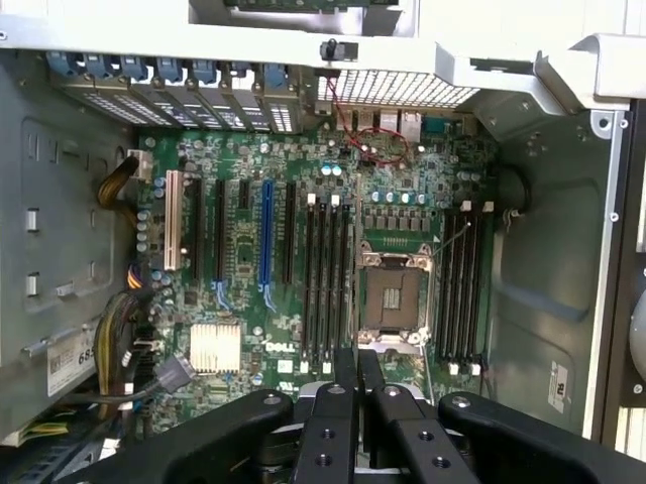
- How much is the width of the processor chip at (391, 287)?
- 5 centimetres
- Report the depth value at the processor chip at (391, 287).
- 36 centimetres
